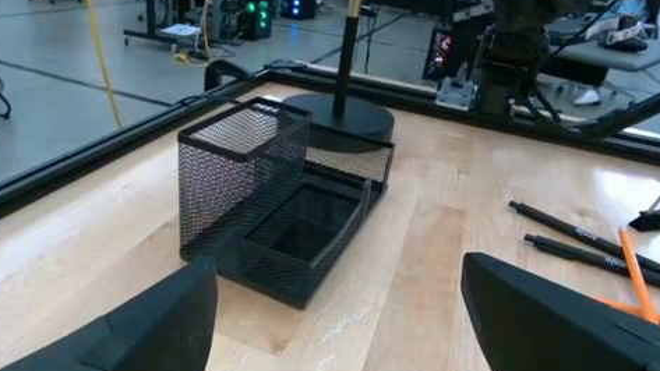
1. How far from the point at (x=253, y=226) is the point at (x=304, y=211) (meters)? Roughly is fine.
~0.07 meters
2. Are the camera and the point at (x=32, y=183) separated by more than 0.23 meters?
Yep.
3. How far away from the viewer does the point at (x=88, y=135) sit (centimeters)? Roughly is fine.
Roughly 250 centimeters.
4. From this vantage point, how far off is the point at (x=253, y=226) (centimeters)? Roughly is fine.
The camera is 32 centimeters from the point at (x=253, y=226).
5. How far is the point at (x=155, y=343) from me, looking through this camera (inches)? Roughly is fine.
That's 3 inches.
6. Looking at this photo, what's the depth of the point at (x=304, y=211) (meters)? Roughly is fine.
The point at (x=304, y=211) sits about 0.38 meters away.
